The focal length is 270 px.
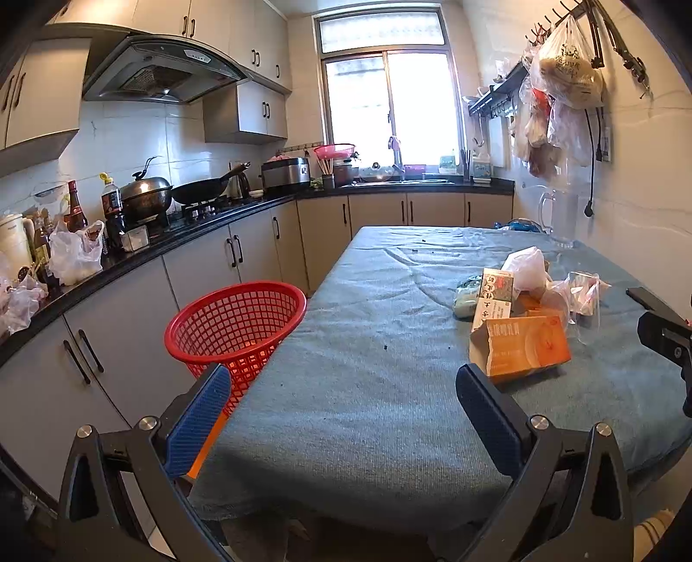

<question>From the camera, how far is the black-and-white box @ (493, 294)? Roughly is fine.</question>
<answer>232 millimetres</answer>
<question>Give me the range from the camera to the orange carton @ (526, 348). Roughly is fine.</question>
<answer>178 millimetres</answer>
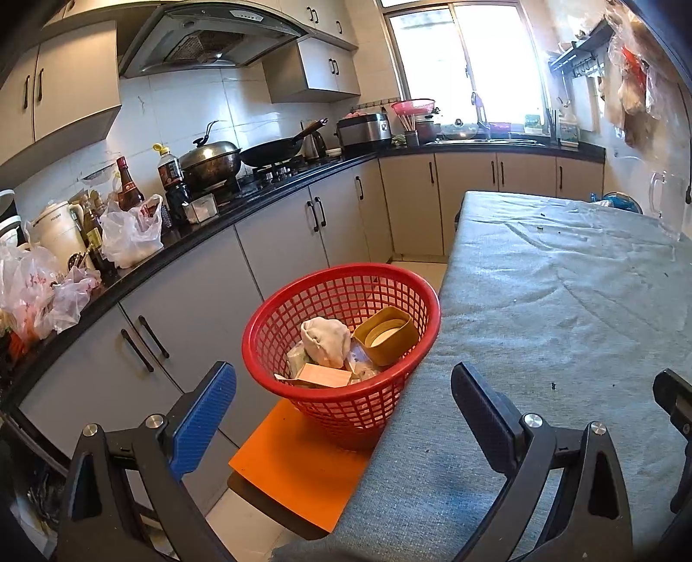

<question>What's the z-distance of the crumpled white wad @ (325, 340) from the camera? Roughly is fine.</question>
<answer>305 millimetres</answer>
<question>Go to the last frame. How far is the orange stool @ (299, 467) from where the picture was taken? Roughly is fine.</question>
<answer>297 millimetres</answer>
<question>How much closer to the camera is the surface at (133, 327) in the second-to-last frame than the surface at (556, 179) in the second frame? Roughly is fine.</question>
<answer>453 millimetres</answer>
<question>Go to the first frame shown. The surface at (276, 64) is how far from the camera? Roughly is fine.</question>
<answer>1485 millimetres</answer>
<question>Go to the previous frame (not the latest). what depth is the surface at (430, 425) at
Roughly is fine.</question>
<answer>164 millimetres</answer>
